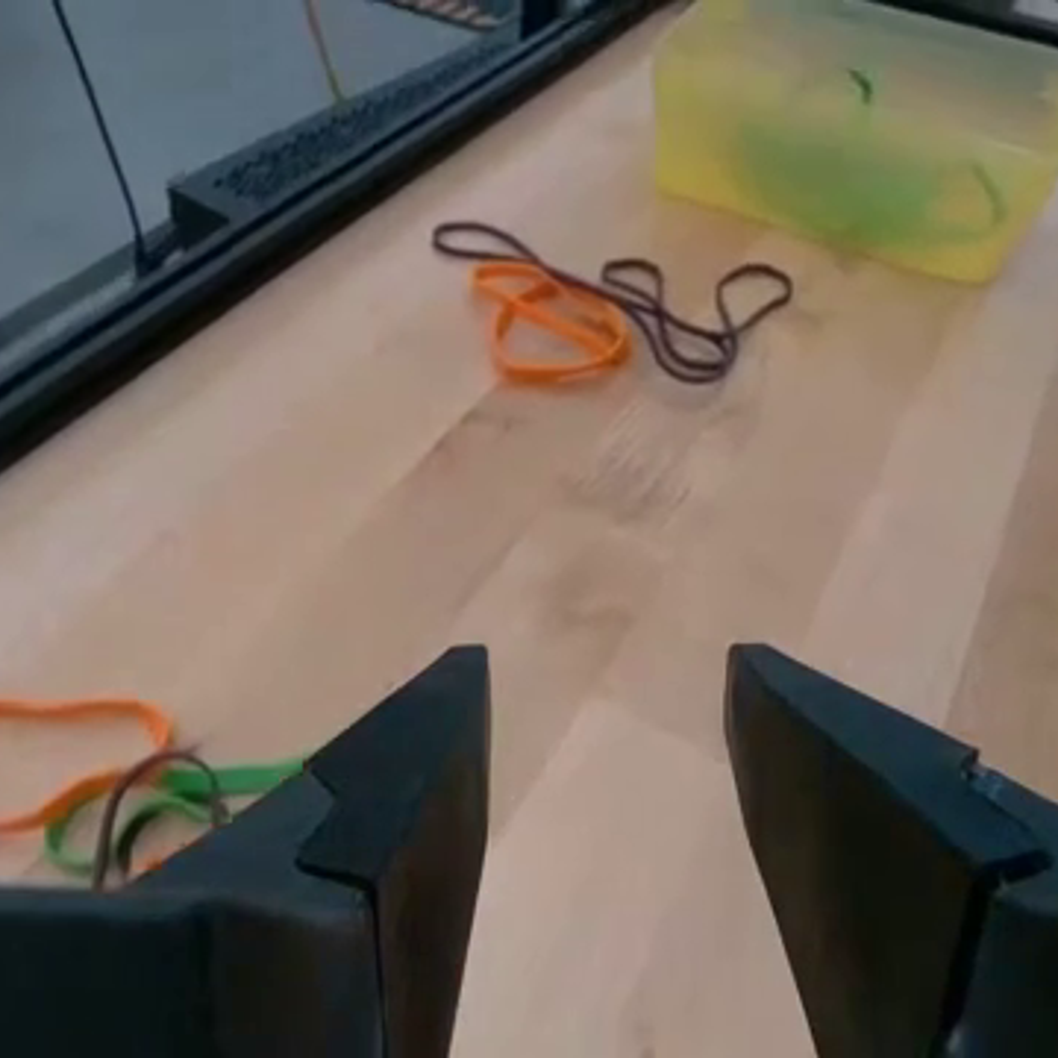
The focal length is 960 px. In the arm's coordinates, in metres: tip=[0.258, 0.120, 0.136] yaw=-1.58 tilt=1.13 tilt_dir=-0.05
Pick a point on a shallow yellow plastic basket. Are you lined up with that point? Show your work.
Shallow yellow plastic basket: pixel (871, 121)
Where the gripper would land, going straight down: below the image
Gap right in the image ≈ 0.146 m
Gap up in the image ≈ 0.352 m
Image right, in the arm's axes = (cos(yaw), sin(yaw)) = (cos(-1.58), sin(-1.58)) = (-0.009, -1.000)
Image up, in the arm's axes = (-sin(yaw), cos(yaw)) = (1.000, -0.009)
Move = gap right * image right + gap up * image up = 0.146 * (-0.009, -1.000) + 0.352 * (1.000, -0.009) = (0.351, -0.149) m
Goal = tip + move = (0.258, 0.120) + (0.351, -0.149) = (0.609, -0.029) m
Distance to move = sqrt(0.351^2 + (-0.149)^2) = 0.381 m
Lined up (within 0.02 m)? 0.381 >= 0.02, so no
